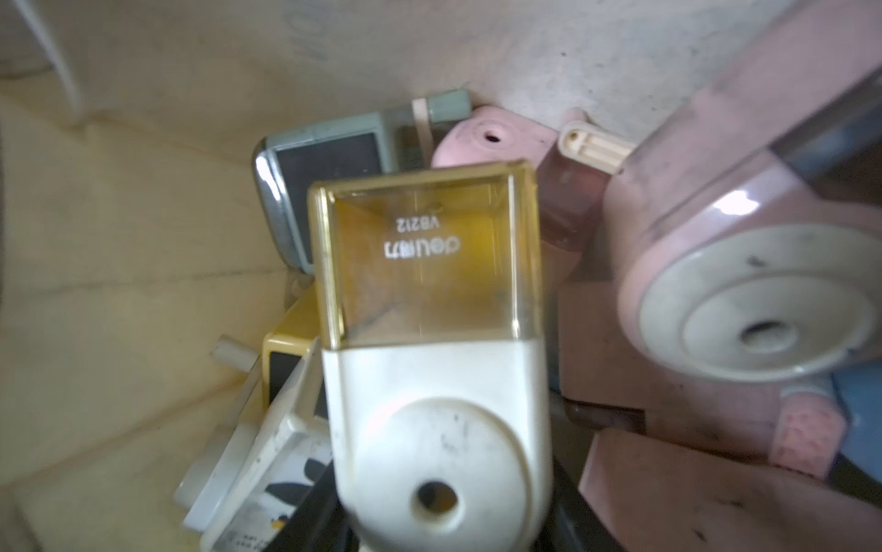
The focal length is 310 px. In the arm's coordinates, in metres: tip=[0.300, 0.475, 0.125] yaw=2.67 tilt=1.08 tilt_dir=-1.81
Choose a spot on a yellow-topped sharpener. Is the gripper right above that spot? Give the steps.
Yellow-topped sharpener: at (430, 335)
Where the gripper would land: (440, 451)
Gap right in the picture ~ 0.018 m (measured in the arm's xy plane; from this camera angle, the point appears left of the landing spot)
Gap up in the picture ~ 0.015 m
Picture right, in the arm's axes = (cos(yaw), sin(yaw)) = (cos(2.67), sin(2.67)) = (-0.891, 0.454)
Picture up, in the arm's axes = (-sin(yaw), cos(yaw)) = (-0.454, -0.891)
Move = gap right * picture right + gap up * picture up = 0.018 * (-0.891, 0.454) + 0.015 * (-0.454, -0.891) = (-0.023, -0.005) m
Goal = tip + move = (0.300, 0.475) + (-0.023, -0.005) = (0.277, 0.470) m
Length of the move = sqrt((-0.023)**2 + (-0.005)**2) = 0.024 m
Lined up (within 0.02 m)? 0.024 >= 0.02, so no
